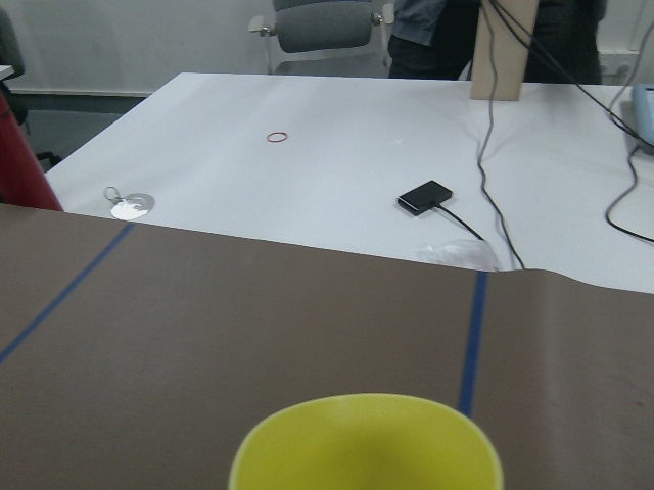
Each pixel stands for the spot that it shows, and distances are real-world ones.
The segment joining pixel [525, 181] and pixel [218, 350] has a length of 515 millimetres.
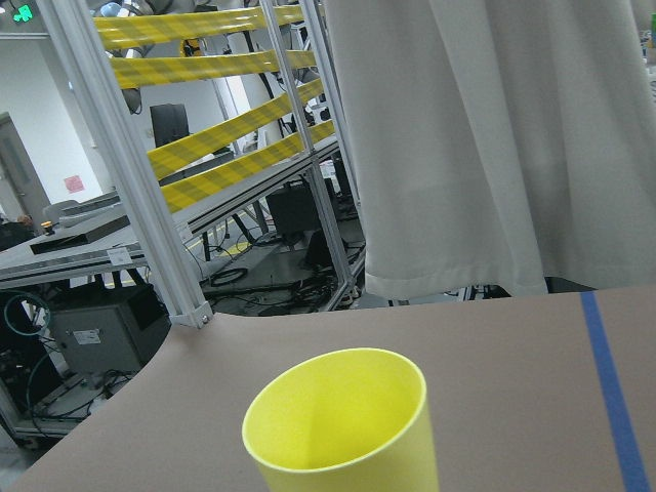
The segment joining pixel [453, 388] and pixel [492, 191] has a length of 622 millimetres.
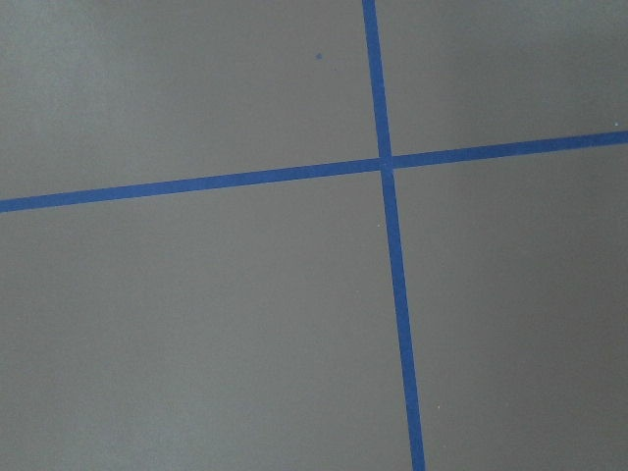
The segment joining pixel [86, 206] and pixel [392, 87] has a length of 269 millimetres.
